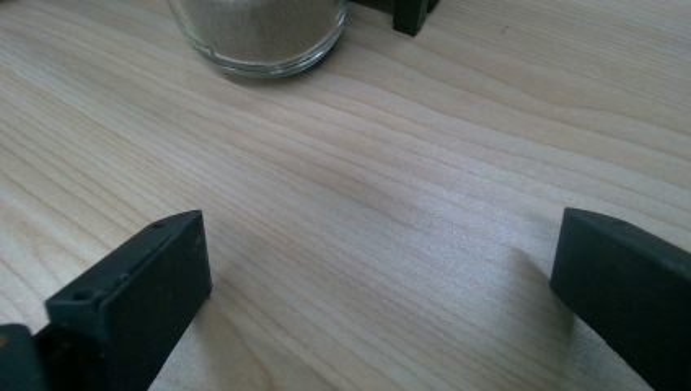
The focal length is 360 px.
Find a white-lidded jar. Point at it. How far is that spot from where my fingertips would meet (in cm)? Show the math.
Where the fingertips would meet: pixel (373, 216), depth: about 11.2 cm
White-lidded jar: pixel (263, 38), depth: about 10.7 cm
Ahead = object depth - fingertip depth = 10.7 - 11.2 = -0.5 cm
Right of the fingertips: about -3.4 cm
Down from the fingertips: about -5.4 cm
Distance = sqrt(ahead^2 + right^2 + down^2) = sqrt((-0.5)^2 + (-3.4)^2 + (-5.4)^2) = 6.4 cm
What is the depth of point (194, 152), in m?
0.116
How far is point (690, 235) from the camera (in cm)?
10.2
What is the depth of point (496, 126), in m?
0.120
